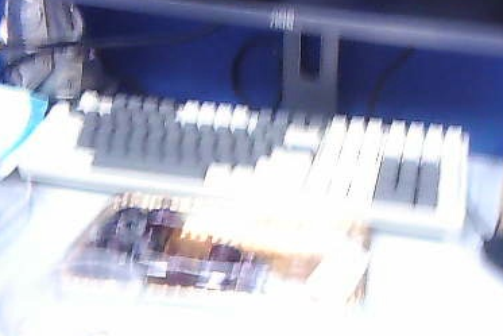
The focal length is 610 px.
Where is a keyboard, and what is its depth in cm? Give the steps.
Position in the image: (394, 176)
Opposite edges: (32, 134), (465, 184)
Size in the image = √((465 - 32)² + (184 - 134)²) = 436 px
Actual size ≈ 45.8 cm
Distance = focal length · actual size / size in the image = 610 · 45.8 / 436 = 64.1 cm
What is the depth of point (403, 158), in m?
0.61
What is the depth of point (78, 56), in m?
0.73
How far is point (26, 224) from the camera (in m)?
0.56
